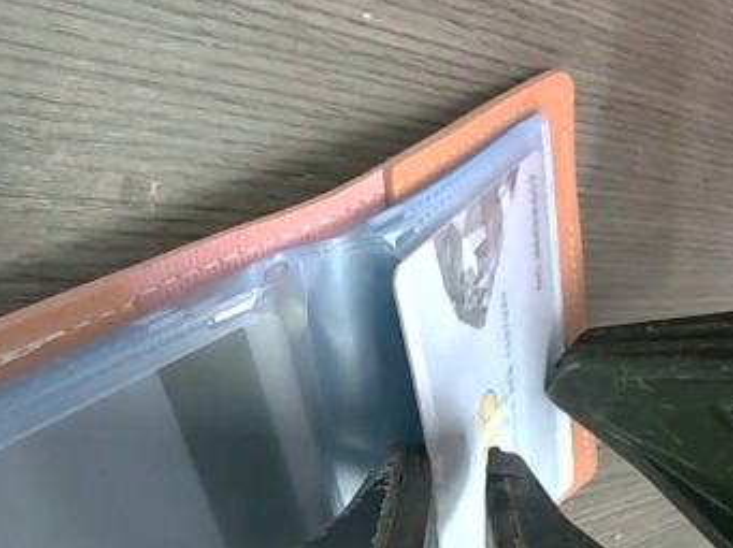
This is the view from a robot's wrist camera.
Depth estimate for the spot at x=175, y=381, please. 4.8 in
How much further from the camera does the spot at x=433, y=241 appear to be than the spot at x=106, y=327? 0.9 in
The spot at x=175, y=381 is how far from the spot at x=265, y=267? 0.8 in
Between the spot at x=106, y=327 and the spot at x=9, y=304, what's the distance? 0.5 in
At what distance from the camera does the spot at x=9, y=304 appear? 4.5 in
